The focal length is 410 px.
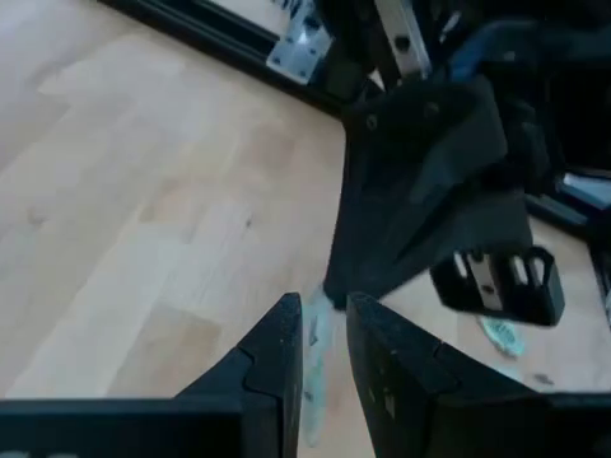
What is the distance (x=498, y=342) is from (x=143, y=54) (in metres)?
0.44

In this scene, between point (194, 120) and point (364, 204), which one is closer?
point (364, 204)

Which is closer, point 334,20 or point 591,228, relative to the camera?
point 334,20

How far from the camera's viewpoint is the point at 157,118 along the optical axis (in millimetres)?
370

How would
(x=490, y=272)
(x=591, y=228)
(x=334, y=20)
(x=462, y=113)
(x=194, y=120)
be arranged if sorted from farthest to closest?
(x=591, y=228), (x=194, y=120), (x=490, y=272), (x=334, y=20), (x=462, y=113)

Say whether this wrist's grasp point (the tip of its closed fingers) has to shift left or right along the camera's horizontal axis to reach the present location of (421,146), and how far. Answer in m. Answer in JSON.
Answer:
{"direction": "right", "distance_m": 0.037}

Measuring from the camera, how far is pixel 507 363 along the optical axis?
362mm

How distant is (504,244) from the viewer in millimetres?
163

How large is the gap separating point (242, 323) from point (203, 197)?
11.3 cm

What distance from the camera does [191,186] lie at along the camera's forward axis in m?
0.34

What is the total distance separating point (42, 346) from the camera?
0.756 feet

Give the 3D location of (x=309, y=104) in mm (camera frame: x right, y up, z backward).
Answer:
(4, 141, -470)

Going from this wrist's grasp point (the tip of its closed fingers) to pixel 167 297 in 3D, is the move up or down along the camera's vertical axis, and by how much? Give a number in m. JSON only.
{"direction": "down", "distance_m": 0.027}

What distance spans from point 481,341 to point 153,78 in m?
0.39

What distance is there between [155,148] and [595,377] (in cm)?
45.0

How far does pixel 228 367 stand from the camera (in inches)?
2.59

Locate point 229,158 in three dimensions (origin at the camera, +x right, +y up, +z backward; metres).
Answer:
(-0.070, 0.065, -0.376)

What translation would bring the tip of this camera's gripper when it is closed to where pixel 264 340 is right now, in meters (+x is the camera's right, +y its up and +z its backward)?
(-0.012, 0.000, 0.034)

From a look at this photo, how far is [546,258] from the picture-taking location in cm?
18.3

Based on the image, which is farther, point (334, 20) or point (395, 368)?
point (334, 20)

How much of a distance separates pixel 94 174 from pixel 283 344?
0.957ft

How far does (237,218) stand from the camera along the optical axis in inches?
13.40

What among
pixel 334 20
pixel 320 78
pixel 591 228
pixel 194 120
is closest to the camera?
pixel 334 20

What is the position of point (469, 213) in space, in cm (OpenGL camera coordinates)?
(5.8, 0.6, -15.1)

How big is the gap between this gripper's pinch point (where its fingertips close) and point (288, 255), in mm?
230

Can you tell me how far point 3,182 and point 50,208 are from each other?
0.123 feet

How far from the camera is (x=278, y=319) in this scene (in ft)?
0.28
